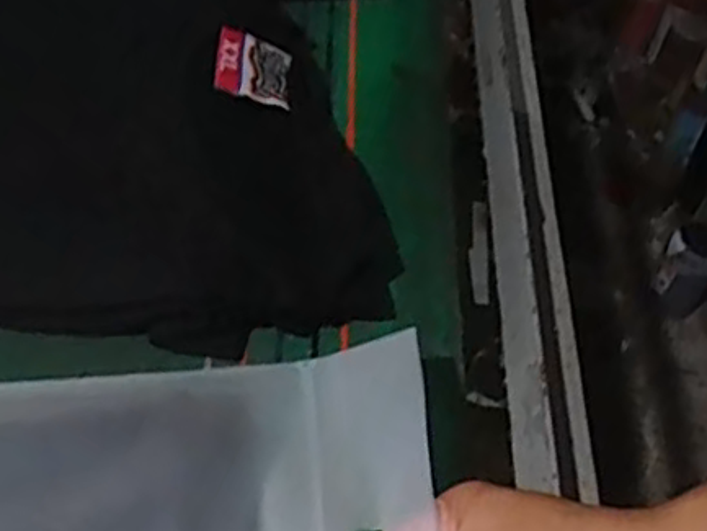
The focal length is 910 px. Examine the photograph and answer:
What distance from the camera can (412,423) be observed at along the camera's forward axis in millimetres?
360

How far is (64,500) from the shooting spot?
33.9cm

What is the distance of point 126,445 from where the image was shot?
1.175ft

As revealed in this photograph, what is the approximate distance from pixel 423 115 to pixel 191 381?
9.54 inches

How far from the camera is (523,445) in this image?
0.417 m

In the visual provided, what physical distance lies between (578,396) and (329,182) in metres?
0.164

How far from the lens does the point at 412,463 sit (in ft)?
1.145

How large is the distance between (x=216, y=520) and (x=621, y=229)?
157.0 cm

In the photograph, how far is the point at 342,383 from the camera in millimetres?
388

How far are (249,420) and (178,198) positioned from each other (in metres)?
0.109

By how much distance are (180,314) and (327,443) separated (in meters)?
0.088

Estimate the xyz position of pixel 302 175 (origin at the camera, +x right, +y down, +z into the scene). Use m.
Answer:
(-0.025, -0.044, 0.451)

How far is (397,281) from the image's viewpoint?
1.501ft

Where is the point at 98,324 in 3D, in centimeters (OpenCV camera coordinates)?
(-11.4, 2.6, 40.2)

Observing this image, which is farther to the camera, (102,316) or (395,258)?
(395,258)

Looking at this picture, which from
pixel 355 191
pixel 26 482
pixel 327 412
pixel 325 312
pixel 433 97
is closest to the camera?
pixel 26 482

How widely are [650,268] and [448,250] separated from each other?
137.8 centimetres

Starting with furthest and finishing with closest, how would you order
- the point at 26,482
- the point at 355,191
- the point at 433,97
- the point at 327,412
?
the point at 433,97, the point at 355,191, the point at 327,412, the point at 26,482

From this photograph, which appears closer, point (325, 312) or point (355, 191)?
point (325, 312)

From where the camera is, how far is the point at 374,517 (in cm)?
34.0

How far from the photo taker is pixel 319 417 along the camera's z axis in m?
0.381

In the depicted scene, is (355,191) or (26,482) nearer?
(26,482)

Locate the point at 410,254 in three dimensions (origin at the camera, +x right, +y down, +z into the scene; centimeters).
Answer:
(2.9, -0.6, 47.5)
